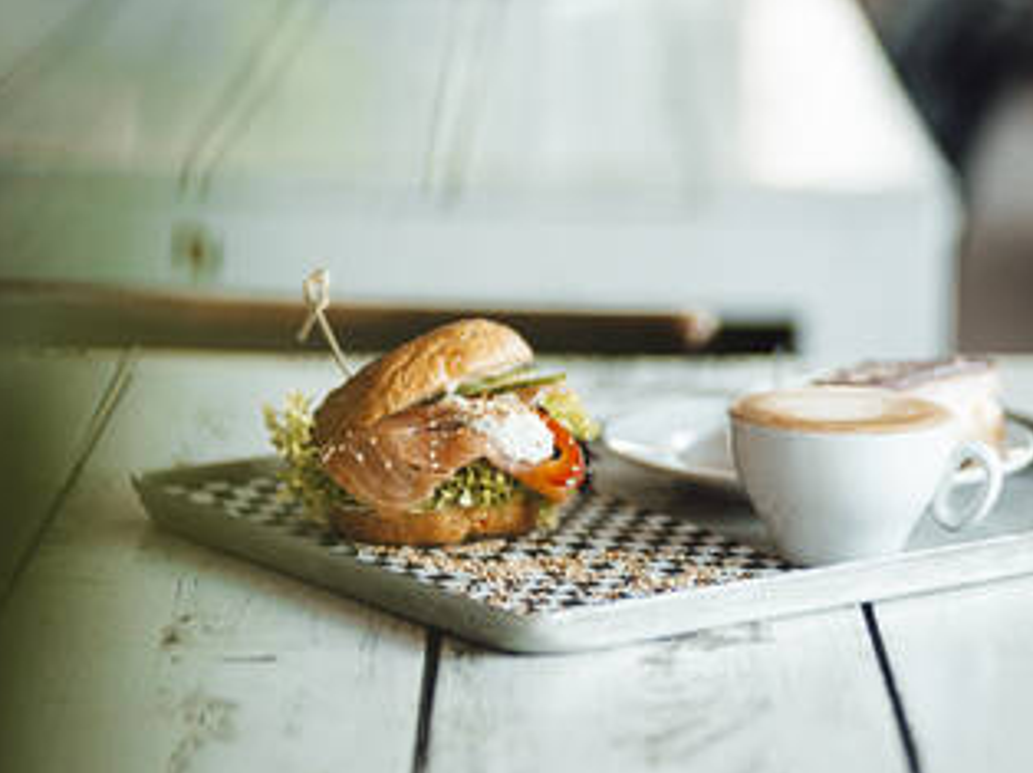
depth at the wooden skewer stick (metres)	1.37
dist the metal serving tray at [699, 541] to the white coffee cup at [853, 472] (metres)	0.09
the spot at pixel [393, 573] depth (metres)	1.28
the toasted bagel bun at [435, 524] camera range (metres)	1.32
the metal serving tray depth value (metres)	1.35
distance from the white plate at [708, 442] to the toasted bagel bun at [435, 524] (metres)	0.21
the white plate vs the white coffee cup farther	white plate
